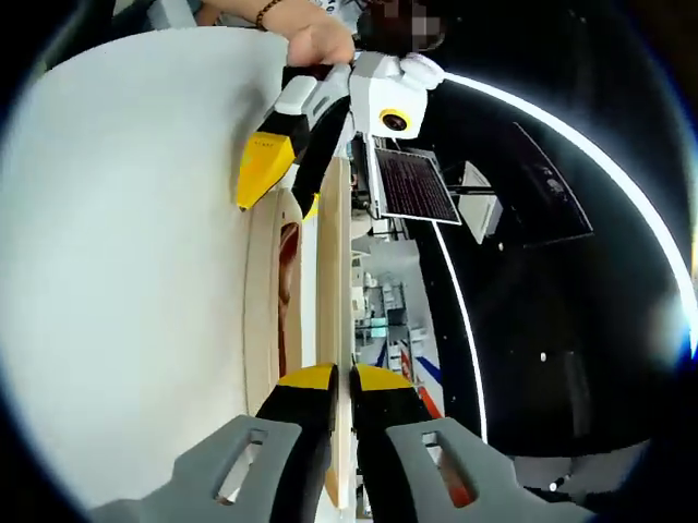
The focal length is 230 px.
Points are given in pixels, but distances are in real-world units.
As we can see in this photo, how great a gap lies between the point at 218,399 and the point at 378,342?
535.9 centimetres

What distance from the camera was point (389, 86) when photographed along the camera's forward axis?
0.455ft

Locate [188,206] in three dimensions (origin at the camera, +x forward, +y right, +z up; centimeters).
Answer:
(9.0, -7.6, 2.6)

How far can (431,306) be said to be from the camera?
5547 mm

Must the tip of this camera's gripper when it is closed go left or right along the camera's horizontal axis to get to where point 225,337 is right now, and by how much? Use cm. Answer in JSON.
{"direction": "left", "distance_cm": 7.9}

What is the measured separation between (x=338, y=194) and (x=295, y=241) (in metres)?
0.057

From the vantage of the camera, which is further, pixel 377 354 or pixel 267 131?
pixel 377 354

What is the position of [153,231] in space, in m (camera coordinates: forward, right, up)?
(0.067, -0.077, 0.012)

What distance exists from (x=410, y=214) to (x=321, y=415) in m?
0.575

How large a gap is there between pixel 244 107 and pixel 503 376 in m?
4.106

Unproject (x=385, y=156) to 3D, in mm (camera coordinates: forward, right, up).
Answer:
(740, 139, 367)

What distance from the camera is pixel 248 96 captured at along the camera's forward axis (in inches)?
5.63

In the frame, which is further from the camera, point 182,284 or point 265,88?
point 265,88

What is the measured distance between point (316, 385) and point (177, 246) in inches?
3.35

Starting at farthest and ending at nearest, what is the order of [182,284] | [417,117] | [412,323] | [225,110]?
1. [412,323]
2. [417,117]
3. [225,110]
4. [182,284]

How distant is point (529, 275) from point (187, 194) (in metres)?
3.361

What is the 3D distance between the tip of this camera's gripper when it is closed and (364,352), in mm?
5069

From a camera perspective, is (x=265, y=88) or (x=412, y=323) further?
(x=412, y=323)

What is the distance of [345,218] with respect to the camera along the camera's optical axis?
0.386 ft

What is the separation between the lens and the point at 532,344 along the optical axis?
7.044 ft

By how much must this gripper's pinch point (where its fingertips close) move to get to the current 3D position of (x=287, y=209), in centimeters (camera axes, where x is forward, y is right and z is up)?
(3.0, -5.3, 9.2)

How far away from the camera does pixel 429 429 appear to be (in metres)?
0.052

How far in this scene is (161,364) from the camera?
6.2 centimetres

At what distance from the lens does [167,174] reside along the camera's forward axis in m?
0.073

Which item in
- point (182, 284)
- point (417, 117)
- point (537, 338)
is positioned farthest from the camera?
point (537, 338)

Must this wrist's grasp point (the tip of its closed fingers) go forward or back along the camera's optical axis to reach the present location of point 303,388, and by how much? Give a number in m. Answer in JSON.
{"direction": "back", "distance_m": 0.047}

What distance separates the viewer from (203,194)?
0.102m
